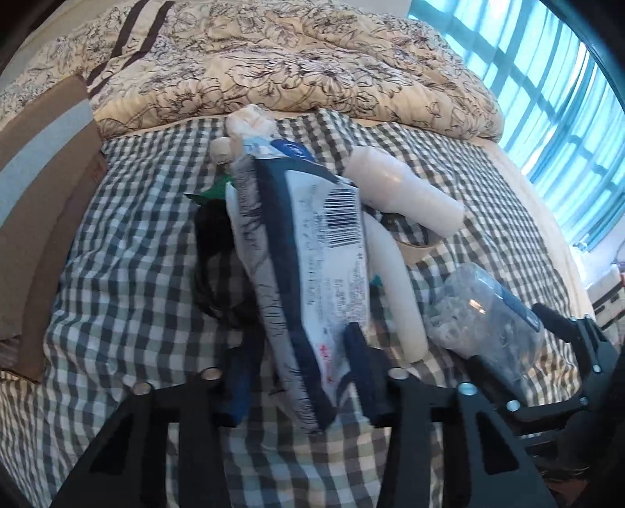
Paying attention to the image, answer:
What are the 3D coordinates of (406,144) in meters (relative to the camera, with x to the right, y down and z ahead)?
(0.137, -0.165, 0.269)

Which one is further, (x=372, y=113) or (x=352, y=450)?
(x=372, y=113)

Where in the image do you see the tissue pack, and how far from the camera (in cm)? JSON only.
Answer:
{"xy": [312, 273], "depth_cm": 8.7}

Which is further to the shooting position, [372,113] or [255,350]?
[372,113]

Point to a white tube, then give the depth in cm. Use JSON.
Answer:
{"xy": [395, 289], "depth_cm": 13.8}

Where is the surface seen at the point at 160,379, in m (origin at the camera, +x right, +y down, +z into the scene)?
(-0.086, 0.067, 0.116)

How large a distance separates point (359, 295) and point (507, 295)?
0.105 m

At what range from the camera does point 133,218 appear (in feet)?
0.582

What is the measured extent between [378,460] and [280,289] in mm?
124

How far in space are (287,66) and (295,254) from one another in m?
0.350

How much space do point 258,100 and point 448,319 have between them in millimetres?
347

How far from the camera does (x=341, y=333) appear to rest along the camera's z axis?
99 mm

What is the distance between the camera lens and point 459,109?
11.38 inches

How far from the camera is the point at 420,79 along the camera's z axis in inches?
12.17

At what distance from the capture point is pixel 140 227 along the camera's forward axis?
0.570 ft

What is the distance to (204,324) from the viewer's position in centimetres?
14.3

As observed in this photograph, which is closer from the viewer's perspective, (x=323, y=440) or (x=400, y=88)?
(x=323, y=440)

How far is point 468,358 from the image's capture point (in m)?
0.128

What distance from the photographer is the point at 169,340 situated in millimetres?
131

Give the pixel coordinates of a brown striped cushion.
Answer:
[42,203]
